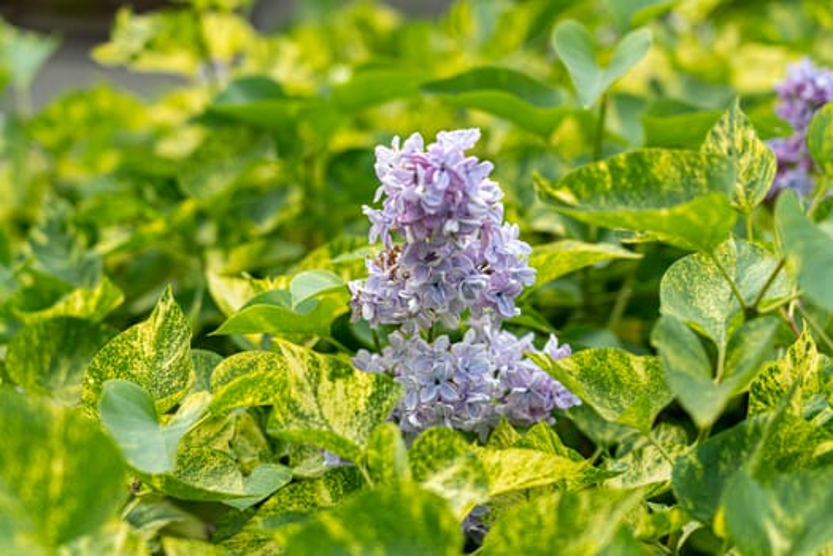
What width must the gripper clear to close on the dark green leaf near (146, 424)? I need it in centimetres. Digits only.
3.6
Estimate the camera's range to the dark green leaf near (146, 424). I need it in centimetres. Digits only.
65.3
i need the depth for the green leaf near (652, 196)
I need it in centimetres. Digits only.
69.4
